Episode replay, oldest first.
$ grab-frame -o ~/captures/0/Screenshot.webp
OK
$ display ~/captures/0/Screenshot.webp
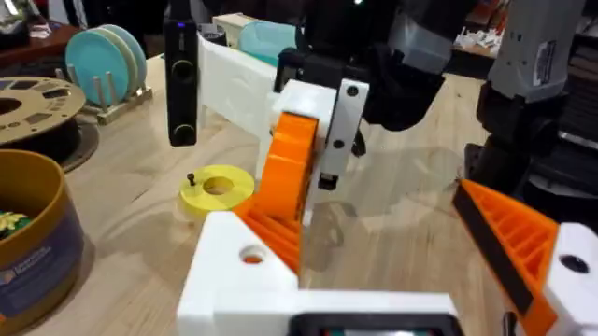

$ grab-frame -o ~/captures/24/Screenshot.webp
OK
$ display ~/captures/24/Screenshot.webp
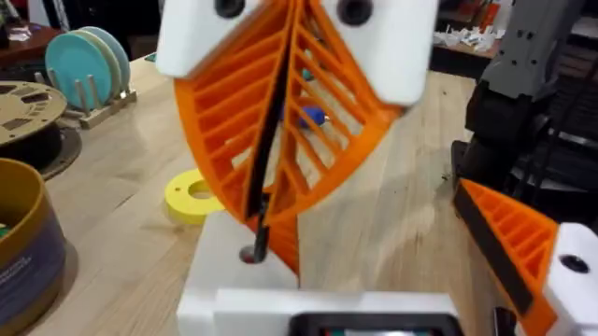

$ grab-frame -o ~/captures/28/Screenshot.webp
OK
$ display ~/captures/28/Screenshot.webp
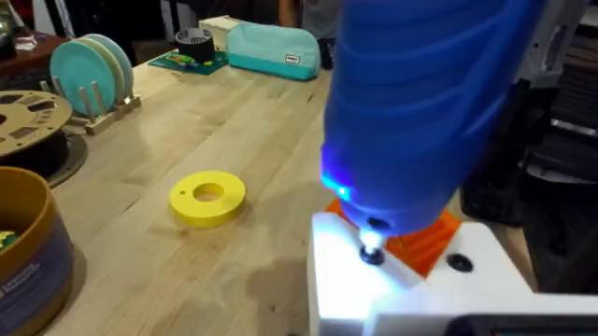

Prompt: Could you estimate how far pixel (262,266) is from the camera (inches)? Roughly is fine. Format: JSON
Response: {"result_in": 14}

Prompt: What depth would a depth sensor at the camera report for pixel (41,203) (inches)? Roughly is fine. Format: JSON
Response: {"result_in": 12}

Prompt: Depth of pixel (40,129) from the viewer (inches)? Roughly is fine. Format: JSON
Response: {"result_in": 16}

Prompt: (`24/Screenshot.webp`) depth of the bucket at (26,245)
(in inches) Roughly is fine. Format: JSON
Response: {"result_in": 10}

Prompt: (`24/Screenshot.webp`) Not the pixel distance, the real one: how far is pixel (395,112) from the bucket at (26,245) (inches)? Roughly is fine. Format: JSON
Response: {"result_in": 11}

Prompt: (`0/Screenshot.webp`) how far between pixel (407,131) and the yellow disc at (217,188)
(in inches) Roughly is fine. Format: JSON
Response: {"result_in": 14}

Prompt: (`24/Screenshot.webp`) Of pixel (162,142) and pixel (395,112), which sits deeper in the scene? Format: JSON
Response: {"result": "pixel (162,142)"}

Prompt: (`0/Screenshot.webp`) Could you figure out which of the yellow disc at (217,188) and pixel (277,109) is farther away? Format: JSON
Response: {"result": "yellow disc at (217,188)"}

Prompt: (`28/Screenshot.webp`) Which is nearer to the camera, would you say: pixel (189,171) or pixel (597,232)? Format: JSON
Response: {"result": "pixel (597,232)"}

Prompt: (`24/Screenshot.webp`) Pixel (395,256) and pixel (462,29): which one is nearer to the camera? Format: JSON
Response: {"result": "pixel (395,256)"}

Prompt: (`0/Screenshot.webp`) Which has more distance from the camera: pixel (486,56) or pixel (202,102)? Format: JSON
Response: {"result": "pixel (486,56)"}

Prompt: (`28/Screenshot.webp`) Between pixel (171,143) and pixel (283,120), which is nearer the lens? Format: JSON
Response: {"result": "pixel (171,143)"}

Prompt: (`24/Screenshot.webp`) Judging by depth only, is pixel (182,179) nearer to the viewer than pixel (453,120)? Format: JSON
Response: {"result": true}

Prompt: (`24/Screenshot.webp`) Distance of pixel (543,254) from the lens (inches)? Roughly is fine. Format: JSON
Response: {"result_in": 7}

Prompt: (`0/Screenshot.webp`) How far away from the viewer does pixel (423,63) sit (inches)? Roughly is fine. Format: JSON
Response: {"result_in": 11}

